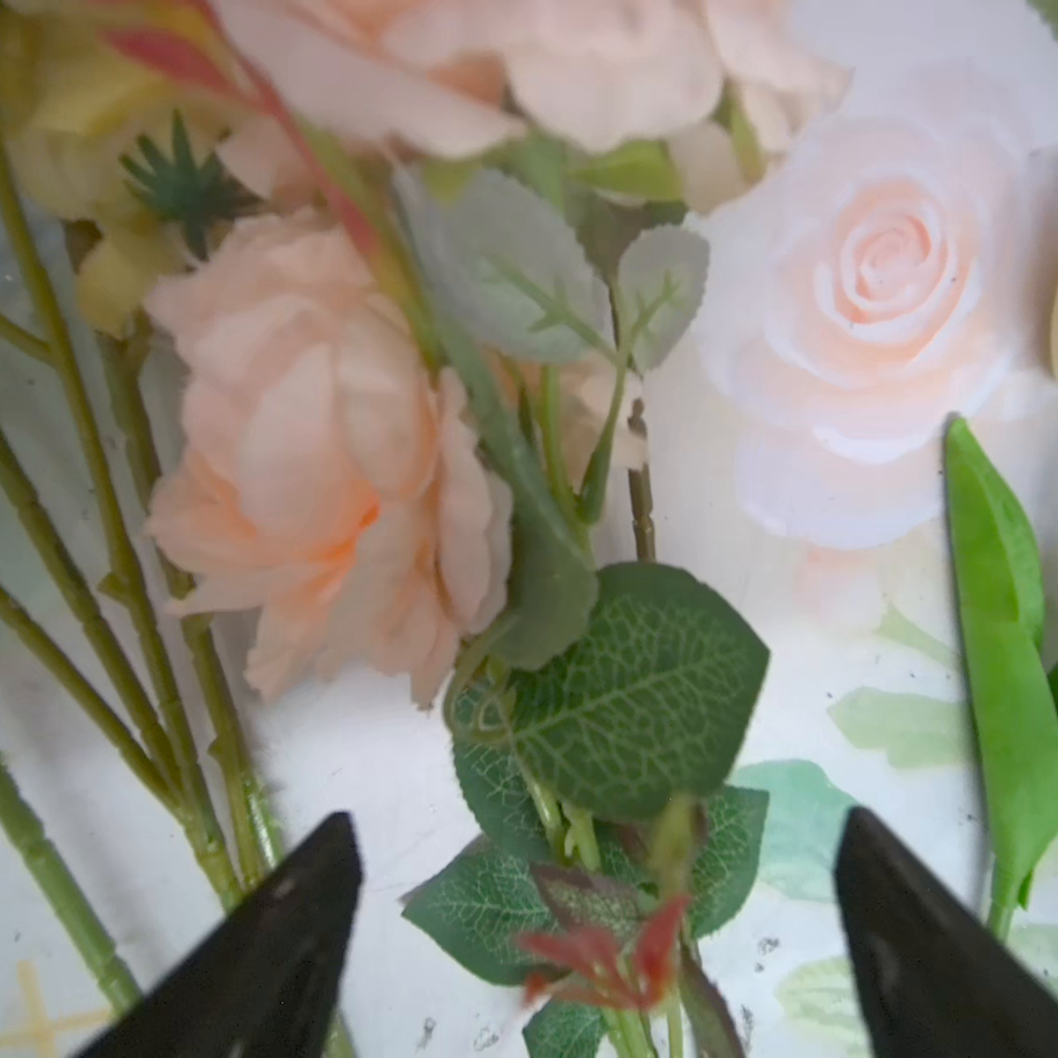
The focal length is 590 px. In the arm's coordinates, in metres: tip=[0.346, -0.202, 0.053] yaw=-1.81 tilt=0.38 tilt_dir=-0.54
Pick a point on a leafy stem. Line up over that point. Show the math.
Leafy stem: at (602, 734)
Where the gripper would land: (584, 723)
Gap right in the image ~ -0.003 m
Gap up in the image ~ 0.026 m
Image right, in the arm's axes = (cos(yaw), sin(yaw)) = (cos(-1.81), sin(-1.81)) = (-0.237, -0.972)
Image up, in the arm's axes = (-sin(yaw), cos(yaw)) = (0.972, -0.237)
Move = gap right * image right + gap up * image up = -0.003 * (-0.237, -0.972) + 0.026 * (0.972, -0.237) = (0.026, -0.003) m
Goal = tip + move = (0.346, -0.202) + (0.026, -0.003) = (0.372, -0.205) m
Distance to move = sqrt(0.026**2 + (-0.003)**2) = 0.026 m
Lined up already (within 0.02 m)? 0.026 >= 0.02, so no
